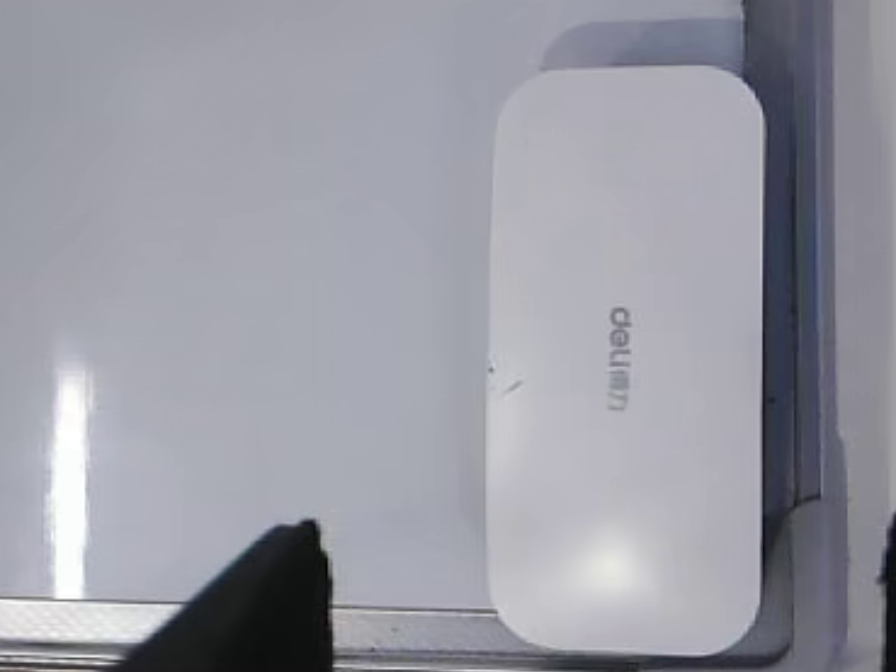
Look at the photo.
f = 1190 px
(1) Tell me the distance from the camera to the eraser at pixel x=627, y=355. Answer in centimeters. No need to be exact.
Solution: 26
